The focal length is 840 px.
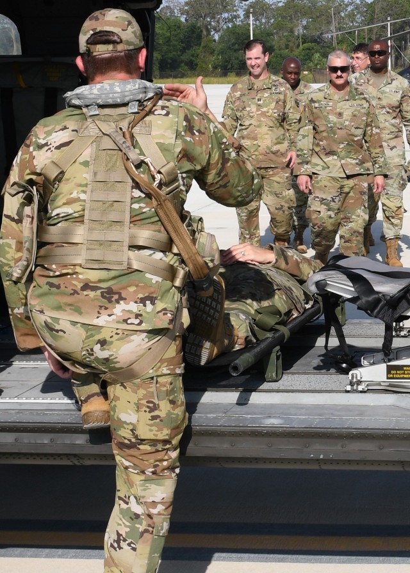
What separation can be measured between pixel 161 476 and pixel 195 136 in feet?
3.72

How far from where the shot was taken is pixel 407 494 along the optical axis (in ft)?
13.0

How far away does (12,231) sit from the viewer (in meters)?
2.82

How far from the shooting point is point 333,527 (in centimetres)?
369

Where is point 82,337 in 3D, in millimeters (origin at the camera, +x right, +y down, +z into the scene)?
(-397, 168, 2723)

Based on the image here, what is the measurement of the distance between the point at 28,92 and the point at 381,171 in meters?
3.43

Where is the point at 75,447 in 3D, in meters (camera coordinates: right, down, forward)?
(-0.48, 0.60, 3.11)

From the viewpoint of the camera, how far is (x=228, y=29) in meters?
67.6

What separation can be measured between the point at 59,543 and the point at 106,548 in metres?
0.91

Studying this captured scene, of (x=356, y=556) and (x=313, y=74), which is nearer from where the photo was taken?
(x=356, y=556)

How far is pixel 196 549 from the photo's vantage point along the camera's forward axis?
11.6ft

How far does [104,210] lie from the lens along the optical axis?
2660 mm

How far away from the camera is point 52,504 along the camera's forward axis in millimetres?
4055

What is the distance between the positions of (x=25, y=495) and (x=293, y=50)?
7357 cm

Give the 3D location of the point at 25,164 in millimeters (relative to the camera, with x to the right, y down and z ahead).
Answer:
(-590, -404, 2756)

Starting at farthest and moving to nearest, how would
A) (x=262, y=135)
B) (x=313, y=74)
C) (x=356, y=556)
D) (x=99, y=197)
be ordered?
(x=313, y=74), (x=262, y=135), (x=356, y=556), (x=99, y=197)

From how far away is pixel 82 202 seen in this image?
2682mm

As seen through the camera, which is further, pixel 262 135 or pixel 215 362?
pixel 262 135

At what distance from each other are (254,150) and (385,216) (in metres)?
1.48

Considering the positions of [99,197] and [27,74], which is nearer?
[99,197]

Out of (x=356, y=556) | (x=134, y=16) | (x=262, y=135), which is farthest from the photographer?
(x=262, y=135)

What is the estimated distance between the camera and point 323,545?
353 centimetres

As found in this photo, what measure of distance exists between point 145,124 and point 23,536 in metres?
2.02
